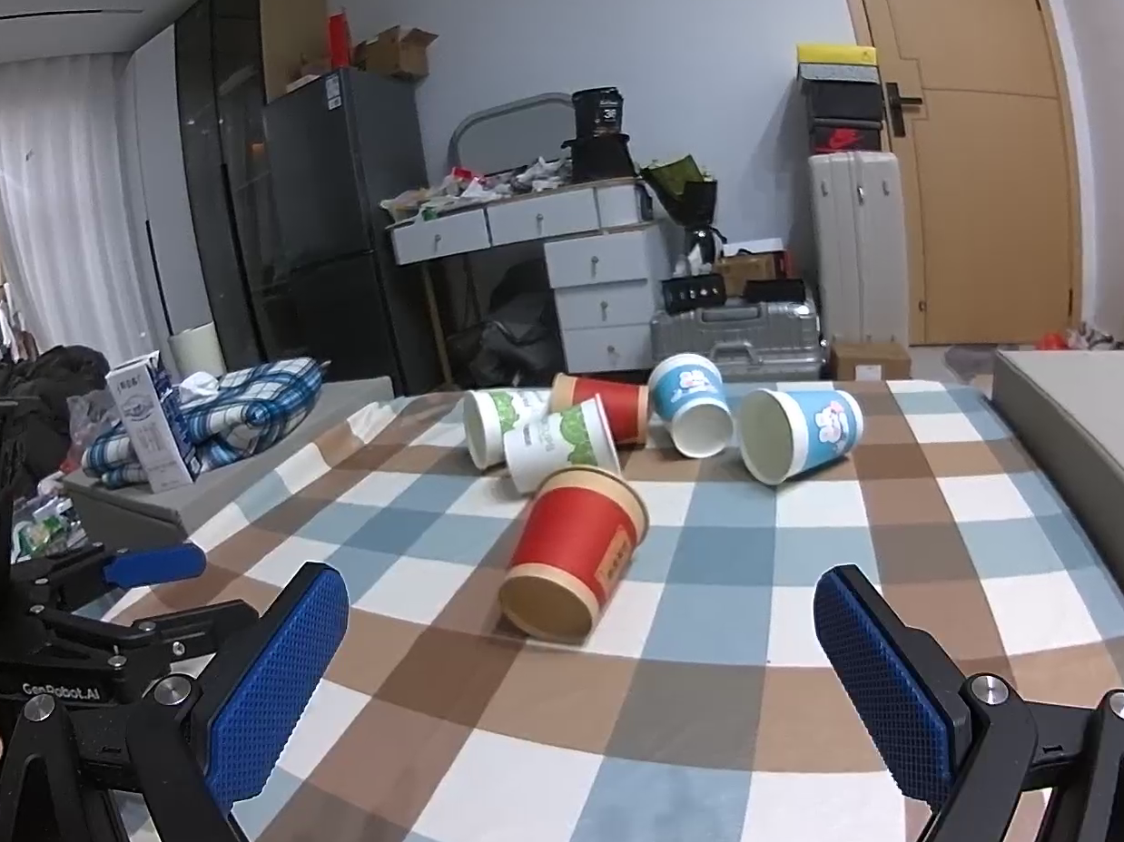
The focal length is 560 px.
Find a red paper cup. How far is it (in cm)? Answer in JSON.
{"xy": [585, 531], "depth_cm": 28.7}
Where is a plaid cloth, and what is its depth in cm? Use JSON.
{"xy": [675, 785], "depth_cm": 18.6}
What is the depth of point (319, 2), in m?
2.064
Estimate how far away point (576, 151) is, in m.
1.723
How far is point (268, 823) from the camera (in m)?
0.168
